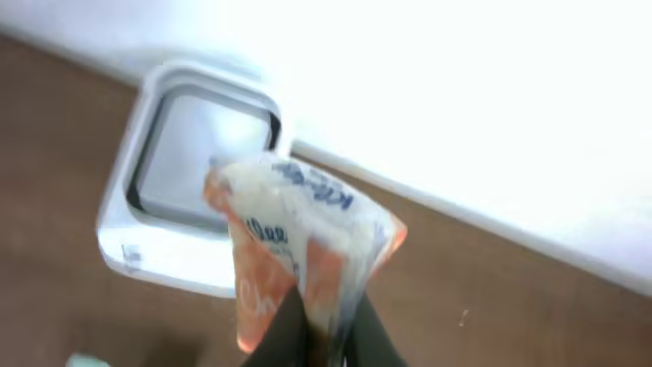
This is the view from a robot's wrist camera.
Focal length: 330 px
Relative to the camera, the point at (544, 247) sits at a depth of 36 centimeters.
The estimated distance from the point at (580, 279) to the point at (209, 47) is 45 centimeters.
When the point at (209, 47) and the point at (525, 226) are compared by distance to the camera, the closer is the point at (209, 47).
